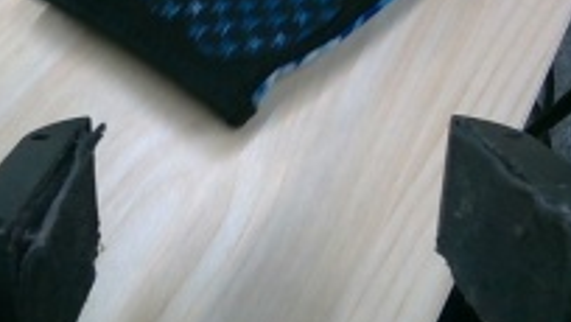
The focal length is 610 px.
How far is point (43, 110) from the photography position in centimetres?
14.4

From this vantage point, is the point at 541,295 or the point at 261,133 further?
the point at 261,133

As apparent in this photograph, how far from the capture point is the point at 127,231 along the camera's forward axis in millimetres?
133

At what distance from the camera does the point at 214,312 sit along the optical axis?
0.13 meters

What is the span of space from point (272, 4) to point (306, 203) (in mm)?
52

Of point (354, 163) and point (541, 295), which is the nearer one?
point (541, 295)

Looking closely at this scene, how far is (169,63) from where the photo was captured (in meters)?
0.14

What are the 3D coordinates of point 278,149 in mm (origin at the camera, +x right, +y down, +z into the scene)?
(-2, -3, 147)

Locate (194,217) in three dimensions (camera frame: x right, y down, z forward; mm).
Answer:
(-21, 12, 137)

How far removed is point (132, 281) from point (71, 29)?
72mm

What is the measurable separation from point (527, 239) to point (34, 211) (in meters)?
0.06

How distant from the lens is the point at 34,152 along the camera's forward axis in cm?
8.1

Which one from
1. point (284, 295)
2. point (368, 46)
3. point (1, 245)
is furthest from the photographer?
point (368, 46)

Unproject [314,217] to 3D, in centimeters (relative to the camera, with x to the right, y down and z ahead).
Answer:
(0.6, 1.2, 14.0)

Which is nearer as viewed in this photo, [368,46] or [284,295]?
[284,295]

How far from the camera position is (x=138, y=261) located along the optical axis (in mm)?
130

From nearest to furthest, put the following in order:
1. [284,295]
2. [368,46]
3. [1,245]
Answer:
[1,245] → [284,295] → [368,46]

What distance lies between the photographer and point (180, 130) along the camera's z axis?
0.480ft

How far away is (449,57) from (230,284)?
0.278 ft

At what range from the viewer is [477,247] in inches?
3.53

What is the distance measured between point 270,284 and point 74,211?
0.06 metres

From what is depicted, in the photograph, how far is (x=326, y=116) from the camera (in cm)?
15.3
